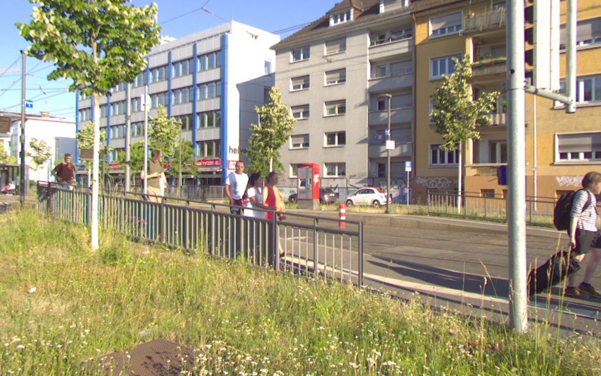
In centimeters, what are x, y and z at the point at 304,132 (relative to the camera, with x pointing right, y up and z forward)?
(32, 515, 4702)

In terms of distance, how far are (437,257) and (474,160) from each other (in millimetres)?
28870

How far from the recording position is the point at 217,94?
198 ft

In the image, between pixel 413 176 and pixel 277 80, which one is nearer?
pixel 413 176

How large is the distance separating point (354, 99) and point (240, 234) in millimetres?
37106

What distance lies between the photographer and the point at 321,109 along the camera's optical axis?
4562 cm

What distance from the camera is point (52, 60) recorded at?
6926 mm

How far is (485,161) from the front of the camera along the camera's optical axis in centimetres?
3613

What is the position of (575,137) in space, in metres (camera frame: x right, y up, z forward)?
(16.52, 2.94, 30.37)

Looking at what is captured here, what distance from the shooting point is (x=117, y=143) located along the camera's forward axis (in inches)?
2723

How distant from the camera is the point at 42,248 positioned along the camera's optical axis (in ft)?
27.9

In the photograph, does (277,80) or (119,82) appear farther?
(277,80)

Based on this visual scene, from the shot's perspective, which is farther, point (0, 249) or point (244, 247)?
point (0, 249)

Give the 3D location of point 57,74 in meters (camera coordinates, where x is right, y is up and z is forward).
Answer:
(-3.68, 1.66, 7.28)

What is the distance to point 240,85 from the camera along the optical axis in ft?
184

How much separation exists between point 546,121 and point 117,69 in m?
29.8

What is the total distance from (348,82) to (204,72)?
20701 mm

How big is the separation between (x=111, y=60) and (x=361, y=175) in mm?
35830

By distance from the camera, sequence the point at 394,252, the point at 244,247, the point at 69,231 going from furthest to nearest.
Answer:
the point at 394,252 → the point at 69,231 → the point at 244,247

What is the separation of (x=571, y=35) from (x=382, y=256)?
503cm

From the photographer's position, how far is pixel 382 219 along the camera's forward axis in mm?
16564

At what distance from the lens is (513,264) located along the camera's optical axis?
8.92 metres

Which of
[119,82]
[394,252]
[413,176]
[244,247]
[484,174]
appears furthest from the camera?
[413,176]
